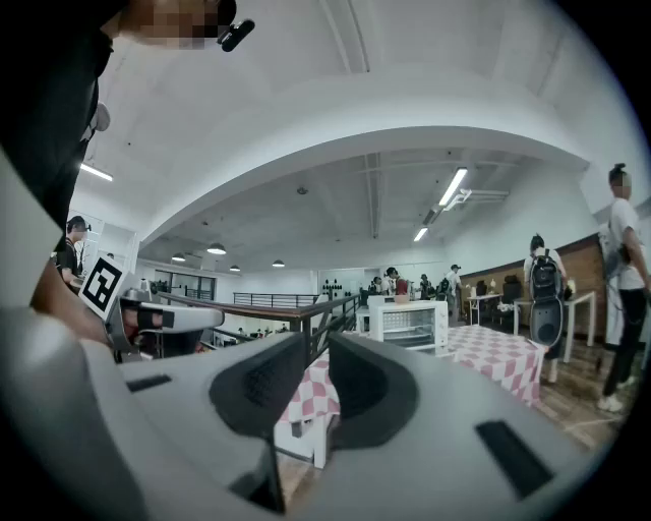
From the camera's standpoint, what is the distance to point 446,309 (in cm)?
69.0

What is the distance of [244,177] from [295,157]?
554 millimetres

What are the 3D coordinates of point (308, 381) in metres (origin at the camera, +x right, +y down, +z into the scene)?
(-0.044, 0.542, 0.591)

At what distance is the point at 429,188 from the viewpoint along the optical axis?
3067 mm

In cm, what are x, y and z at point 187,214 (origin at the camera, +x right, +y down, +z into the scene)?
(-188.6, -68.0, 177.4)

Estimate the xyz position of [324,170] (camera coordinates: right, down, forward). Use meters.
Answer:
(0.132, -1.846, 2.856)

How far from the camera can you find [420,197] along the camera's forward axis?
3498 millimetres

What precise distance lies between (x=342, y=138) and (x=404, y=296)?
115.4cm

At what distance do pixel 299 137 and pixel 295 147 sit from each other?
0.365 ft

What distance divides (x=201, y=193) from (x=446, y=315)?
2465 mm

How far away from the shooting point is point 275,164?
1.158 meters

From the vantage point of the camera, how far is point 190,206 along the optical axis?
5.280ft

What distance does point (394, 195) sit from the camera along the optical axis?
3558 millimetres

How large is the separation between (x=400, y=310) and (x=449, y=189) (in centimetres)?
300.1

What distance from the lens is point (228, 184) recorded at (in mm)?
1350

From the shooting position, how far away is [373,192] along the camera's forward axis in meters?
3.491

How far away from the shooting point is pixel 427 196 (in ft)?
11.170

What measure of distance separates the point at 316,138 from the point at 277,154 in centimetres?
35.2
